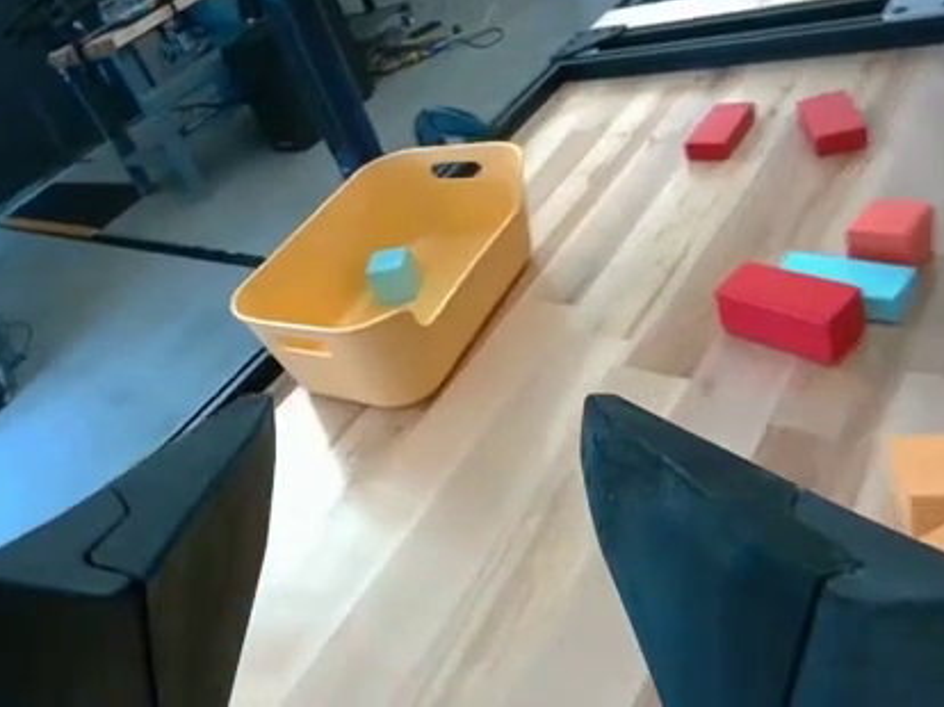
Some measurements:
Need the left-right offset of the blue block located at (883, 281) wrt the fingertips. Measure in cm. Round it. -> right by 24 cm
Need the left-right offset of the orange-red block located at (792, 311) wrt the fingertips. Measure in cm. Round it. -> right by 19 cm
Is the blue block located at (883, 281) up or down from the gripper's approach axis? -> down
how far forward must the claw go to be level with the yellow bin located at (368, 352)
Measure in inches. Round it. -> about 12 in
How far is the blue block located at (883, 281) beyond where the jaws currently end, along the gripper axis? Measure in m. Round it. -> about 0.25 m
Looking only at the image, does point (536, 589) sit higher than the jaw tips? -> no
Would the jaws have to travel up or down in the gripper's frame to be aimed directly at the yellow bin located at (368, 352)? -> down
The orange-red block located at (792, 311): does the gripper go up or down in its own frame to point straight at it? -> down
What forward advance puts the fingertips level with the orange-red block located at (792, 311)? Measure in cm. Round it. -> about 24 cm
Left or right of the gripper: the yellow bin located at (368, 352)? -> left
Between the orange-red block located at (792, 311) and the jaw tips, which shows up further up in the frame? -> the orange-red block located at (792, 311)
